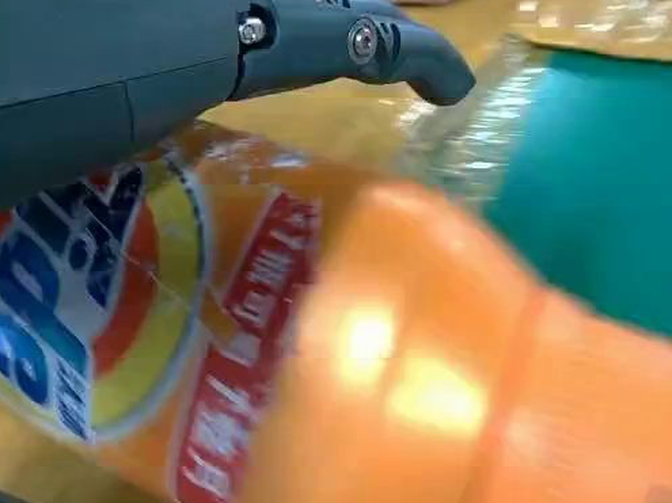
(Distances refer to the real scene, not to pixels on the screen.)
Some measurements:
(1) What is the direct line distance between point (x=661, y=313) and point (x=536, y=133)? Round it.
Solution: 3 in
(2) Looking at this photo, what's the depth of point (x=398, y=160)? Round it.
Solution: 9 in
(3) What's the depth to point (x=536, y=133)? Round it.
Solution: 9 in
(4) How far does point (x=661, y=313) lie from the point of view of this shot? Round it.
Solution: 6 in
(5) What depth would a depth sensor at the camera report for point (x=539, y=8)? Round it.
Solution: 11 in
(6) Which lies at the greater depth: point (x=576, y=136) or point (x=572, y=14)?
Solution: point (x=572, y=14)
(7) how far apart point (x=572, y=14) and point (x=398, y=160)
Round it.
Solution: 5 in
